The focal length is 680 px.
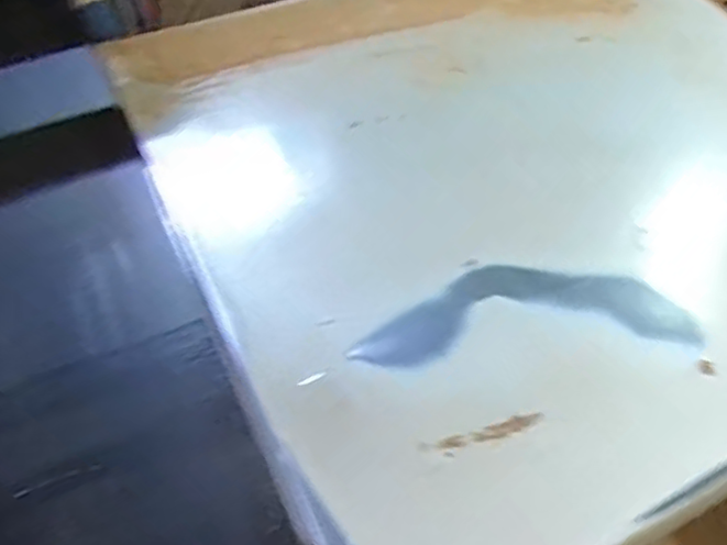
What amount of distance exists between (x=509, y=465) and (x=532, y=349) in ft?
0.369

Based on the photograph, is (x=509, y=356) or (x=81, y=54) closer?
(x=509, y=356)

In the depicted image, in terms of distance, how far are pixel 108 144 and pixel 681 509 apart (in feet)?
2.807

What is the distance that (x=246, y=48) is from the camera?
1.055m

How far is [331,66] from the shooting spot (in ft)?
3.092

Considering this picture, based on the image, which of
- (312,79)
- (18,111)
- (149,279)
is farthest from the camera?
(18,111)

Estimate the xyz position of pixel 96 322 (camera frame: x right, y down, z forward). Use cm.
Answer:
(-27.0, 5.7, 80.1)

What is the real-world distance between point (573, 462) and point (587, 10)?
2.544 ft

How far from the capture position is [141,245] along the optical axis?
844mm

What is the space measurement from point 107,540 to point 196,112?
0.537 m

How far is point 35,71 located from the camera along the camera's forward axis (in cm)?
103.0

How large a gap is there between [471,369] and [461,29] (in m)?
0.566

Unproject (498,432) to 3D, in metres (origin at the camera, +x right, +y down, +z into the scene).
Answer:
(0.124, 0.144, 0.593)

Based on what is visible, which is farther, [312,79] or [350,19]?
[350,19]

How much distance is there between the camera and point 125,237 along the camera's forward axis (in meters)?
0.842

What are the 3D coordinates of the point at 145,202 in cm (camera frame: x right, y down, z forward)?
(-23.3, -7.5, 85.7)

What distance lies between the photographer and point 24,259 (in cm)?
81.8

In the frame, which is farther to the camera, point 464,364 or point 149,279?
point 149,279

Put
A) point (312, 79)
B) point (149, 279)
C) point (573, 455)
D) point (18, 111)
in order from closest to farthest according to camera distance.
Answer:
point (573, 455)
point (149, 279)
point (312, 79)
point (18, 111)

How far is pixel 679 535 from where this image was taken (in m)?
1.332

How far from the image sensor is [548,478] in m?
0.567

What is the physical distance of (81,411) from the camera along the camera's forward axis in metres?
0.676

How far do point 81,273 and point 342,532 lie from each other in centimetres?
43.0
